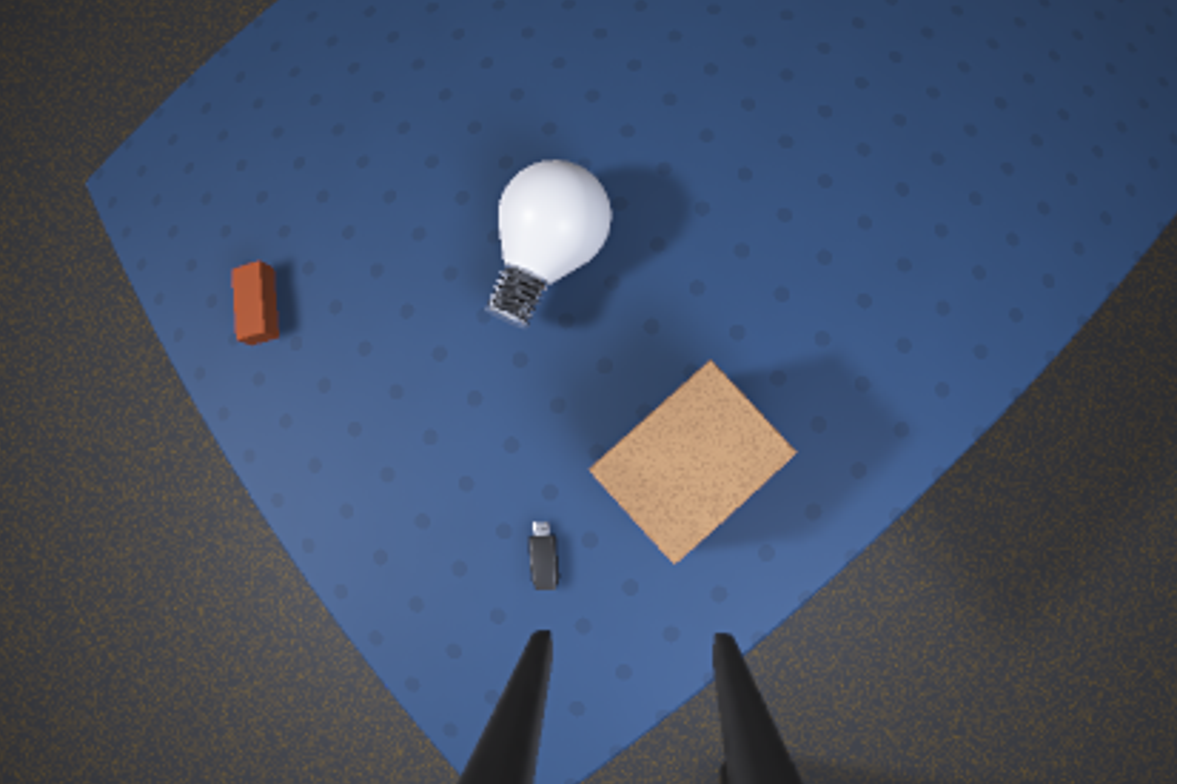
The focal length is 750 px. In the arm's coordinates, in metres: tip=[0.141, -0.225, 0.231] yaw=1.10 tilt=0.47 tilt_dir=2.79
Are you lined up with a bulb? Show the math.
Bulb: at (545, 235)
Spot straight below the gripper: (663, 543)
Offset right in the picture ~ -0.059 m
Offset up in the picture ~ 0.151 m
Picture right, in the arm's axes = (cos(yaw), sin(yaw)) = (cos(1.10), sin(1.10)) = (0.454, 0.891)
Picture up, in the arm's axes = (-sin(yaw), cos(yaw)) = (-0.891, 0.454)
Move = offset right * picture right + offset up * picture up = -0.059 * (0.454, 0.891) + 0.151 * (-0.891, 0.454) = (-0.161, 0.016) m
Goal = tip + move = (0.141, -0.225) + (-0.161, 0.016) = (-0.020, -0.209) m
Distance to move = sqrt((-0.161)**2 + 0.016**2) = 0.162 m
Lined up (within 0.02 m)? 0.162 >= 0.02, so no
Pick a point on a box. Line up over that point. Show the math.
Box: at (693, 463)
Spot straight below the gripper: (663, 543)
Offset right in the picture ~ 0.014 m
Offset up in the picture ~ 0.041 m
Picture right, in the arm's axes = (cos(yaw), sin(yaw)) = (cos(1.10), sin(1.10)) = (0.454, 0.891)
Picture up, in the arm's axes = (-sin(yaw), cos(yaw)) = (-0.891, 0.454)
Move = offset right * picture right + offset up * picture up = 0.014 * (0.454, 0.891) + 0.041 * (-0.891, 0.454) = (-0.030, 0.031) m
Goal = tip + move = (0.141, -0.225) + (-0.030, 0.031) = (0.111, -0.194) m
Distance to move = sqrt((-0.030)**2 + 0.031**2) = 0.043 m
Lined up already (within 0.02 m)? 0.043 >= 0.02, so no
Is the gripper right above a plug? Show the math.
Plug: at (542, 557)
Spot straight below the gripper: (663, 543)
Offset right in the picture ~ -0.062 m
Offset up in the picture ~ -0.008 m
Picture right, in the arm's axes = (cos(yaw), sin(yaw)) = (cos(1.10), sin(1.10)) = (0.454, 0.891)
Picture up, in the arm's axes = (-sin(yaw), cos(yaw)) = (-0.891, 0.454)
Move = offset right * picture right + offset up * picture up = -0.062 * (0.454, 0.891) + (-0.008) * (-0.891, 0.454) = (-0.021, -0.059) m
Goal = tip + move = (0.141, -0.225) + (-0.021, -0.059) = (0.120, -0.284) m
Distance to move = sqrt((-0.021)**2 + (-0.059)**2) = 0.063 m
Lined up (within 0.02 m)? 0.063 >= 0.02, so no
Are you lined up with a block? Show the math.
Block: at (255, 303)
Spot straight below the gripper: (663, 543)
Offset right in the picture ~ -0.242 m
Offset up in the picture ~ 0.126 m
Picture right, in the arm's axes = (cos(yaw), sin(yaw)) = (cos(1.10), sin(1.10)) = (0.454, 0.891)
Picture up, in the arm's axes = (-sin(yaw), cos(yaw)) = (-0.891, 0.454)
Move = offset right * picture right + offset up * picture up = -0.242 * (0.454, 0.891) + 0.126 * (-0.891, 0.454) = (-0.222, -0.158) m
Goal = tip + move = (0.141, -0.225) + (-0.222, -0.158) = (-0.081, -0.383) m
Distance to move = sqrt((-0.222)**2 + (-0.158)**2) = 0.272 m
Lined up (within 0.02 m)? 0.272 >= 0.02, so no
